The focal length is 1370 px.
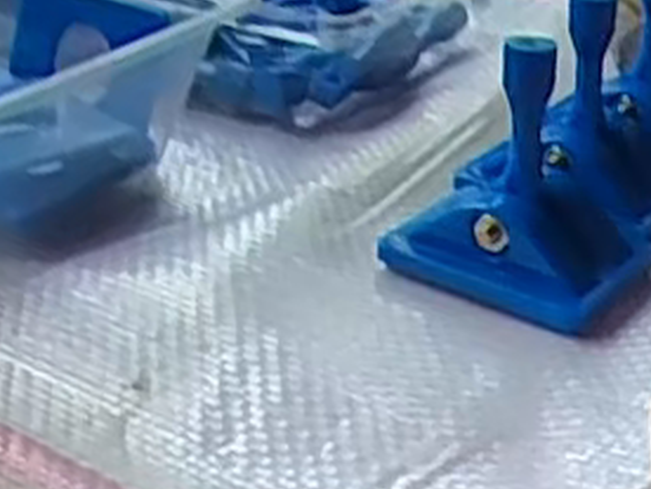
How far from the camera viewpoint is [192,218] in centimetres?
28.0

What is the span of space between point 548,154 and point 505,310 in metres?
0.04

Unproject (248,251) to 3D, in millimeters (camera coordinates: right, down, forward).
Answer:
(-14, 1, 258)

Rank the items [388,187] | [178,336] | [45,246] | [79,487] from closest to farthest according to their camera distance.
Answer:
[79,487]
[178,336]
[45,246]
[388,187]

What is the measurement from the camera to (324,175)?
0.960 feet

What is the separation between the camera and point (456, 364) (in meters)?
0.23

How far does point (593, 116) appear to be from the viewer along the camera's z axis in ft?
0.91

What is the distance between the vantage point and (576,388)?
0.734 ft

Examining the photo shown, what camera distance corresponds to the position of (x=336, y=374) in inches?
8.80

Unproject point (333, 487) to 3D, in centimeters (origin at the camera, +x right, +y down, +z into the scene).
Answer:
(0.1, 3.6, 20.1)

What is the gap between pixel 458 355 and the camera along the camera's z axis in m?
0.23

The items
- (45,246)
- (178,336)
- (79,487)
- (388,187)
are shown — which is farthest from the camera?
(388,187)

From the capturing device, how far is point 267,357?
9.03 inches

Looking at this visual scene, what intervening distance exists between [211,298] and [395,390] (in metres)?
0.04

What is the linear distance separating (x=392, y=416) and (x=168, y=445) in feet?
0.11

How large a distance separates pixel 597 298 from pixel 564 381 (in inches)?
0.98

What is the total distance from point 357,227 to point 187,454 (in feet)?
0.26

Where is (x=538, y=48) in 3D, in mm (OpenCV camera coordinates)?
(38, -34, 239)

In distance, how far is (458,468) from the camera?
0.668 feet

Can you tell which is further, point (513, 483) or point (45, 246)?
point (45, 246)

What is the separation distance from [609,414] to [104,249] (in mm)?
104

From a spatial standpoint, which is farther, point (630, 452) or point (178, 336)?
point (178, 336)

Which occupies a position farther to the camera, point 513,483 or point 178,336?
point 178,336
